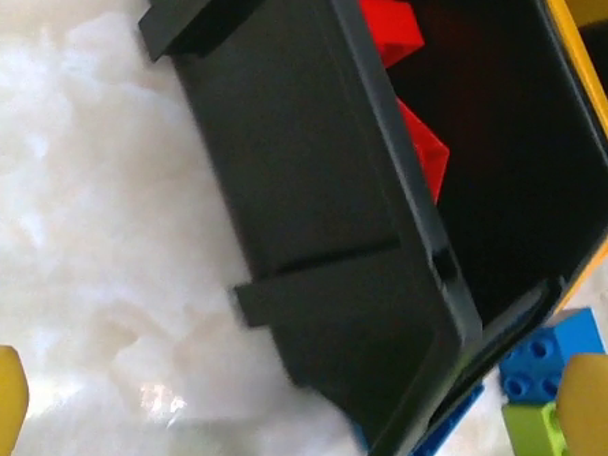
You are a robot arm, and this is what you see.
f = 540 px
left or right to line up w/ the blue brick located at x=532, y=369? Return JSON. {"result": "right"}
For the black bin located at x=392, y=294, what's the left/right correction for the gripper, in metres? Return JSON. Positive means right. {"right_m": 0.02}
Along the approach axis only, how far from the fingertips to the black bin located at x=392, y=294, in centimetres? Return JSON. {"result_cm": 3}
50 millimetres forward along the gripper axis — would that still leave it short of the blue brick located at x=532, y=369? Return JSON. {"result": true}
